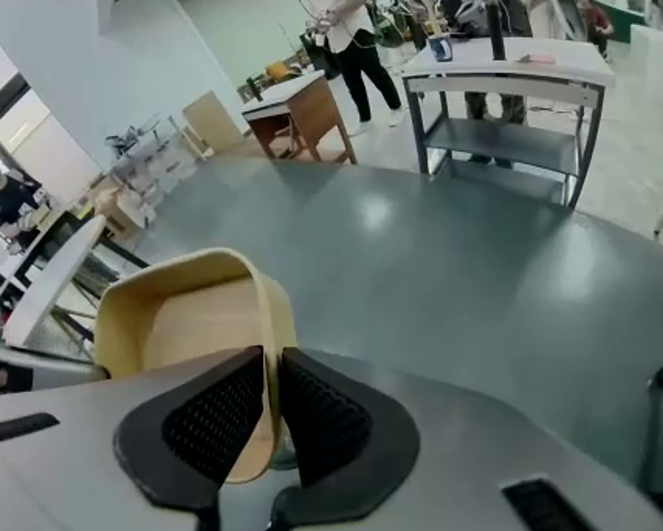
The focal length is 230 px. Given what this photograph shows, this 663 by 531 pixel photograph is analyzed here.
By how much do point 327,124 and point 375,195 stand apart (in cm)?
73.9

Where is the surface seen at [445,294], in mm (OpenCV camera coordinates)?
(341, 91, 707)

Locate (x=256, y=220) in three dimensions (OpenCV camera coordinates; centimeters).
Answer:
(-41.9, -25.2, 126.2)

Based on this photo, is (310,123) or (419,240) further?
(310,123)

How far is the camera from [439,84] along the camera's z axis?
0.67 metres

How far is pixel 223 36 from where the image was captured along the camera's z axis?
245.4cm

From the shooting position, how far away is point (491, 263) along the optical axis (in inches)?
27.77

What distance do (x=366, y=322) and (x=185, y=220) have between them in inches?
66.72

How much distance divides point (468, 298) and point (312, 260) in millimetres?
566

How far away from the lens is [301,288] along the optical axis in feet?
2.93

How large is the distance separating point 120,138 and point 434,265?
3.11 m

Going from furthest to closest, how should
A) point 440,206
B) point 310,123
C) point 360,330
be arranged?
1. point 310,123
2. point 440,206
3. point 360,330

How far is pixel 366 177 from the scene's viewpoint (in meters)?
1.15

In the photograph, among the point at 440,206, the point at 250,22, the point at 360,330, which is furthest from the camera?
the point at 250,22

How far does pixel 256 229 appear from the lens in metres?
1.21

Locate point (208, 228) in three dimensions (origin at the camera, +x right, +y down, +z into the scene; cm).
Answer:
(-83.0, -24.4, 143.5)

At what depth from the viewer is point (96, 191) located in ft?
6.15

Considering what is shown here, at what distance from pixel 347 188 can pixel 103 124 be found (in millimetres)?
3423

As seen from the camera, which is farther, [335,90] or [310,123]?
[335,90]

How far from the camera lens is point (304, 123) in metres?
1.27

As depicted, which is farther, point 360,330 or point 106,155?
point 106,155

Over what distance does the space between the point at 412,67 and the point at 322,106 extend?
2.651 ft

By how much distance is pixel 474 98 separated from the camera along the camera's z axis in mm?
967
